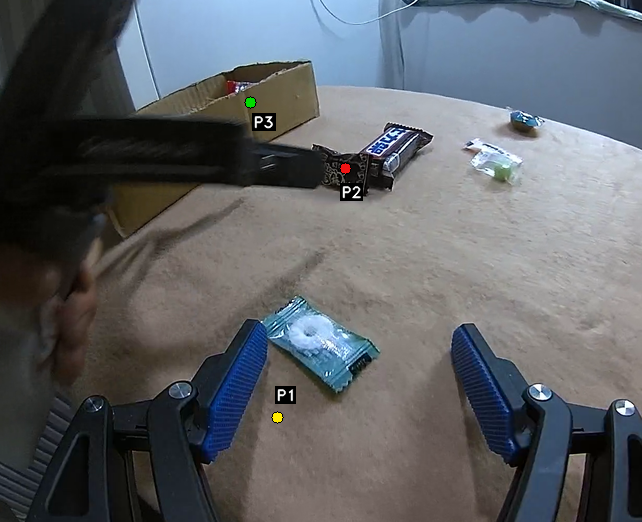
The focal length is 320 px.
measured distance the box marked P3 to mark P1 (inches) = 10.0
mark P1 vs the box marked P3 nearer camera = mark P1
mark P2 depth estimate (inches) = 8.3
